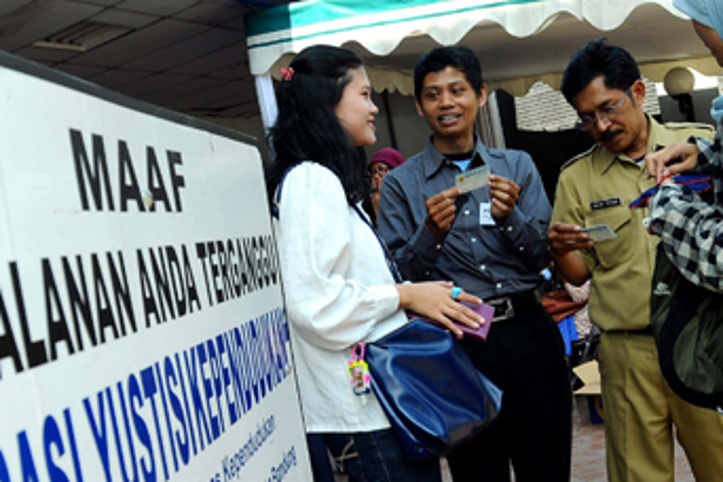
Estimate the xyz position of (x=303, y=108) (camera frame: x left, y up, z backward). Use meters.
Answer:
(0.15, 0.34, -2.37)

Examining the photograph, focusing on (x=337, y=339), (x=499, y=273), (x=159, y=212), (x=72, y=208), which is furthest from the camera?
(x=499, y=273)

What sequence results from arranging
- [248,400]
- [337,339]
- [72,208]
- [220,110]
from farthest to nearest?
[220,110], [337,339], [248,400], [72,208]

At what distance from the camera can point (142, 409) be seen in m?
1.19

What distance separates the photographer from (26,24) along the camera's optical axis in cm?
615

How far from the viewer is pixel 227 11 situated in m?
6.65

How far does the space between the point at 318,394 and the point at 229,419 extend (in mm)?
647

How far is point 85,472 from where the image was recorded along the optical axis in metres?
0.99

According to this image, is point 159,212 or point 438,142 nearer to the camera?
point 159,212

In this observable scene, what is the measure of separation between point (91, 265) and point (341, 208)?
1.11 m

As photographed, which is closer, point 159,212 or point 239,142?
point 159,212

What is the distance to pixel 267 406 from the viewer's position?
1865mm

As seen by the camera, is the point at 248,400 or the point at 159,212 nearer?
the point at 159,212

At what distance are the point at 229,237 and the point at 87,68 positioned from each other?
630 centimetres

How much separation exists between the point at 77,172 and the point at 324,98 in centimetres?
132

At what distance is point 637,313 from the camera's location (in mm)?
3107

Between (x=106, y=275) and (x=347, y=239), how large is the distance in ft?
3.40

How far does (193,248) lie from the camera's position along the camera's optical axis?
1.55 m

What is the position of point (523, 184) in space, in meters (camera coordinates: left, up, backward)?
(-0.58, 0.20, -3.37)

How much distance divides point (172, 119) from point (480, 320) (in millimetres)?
1050

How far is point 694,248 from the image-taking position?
222 cm

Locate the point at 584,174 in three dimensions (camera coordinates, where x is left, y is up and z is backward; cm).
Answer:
(-81, 24, -338)

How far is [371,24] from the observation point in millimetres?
5715
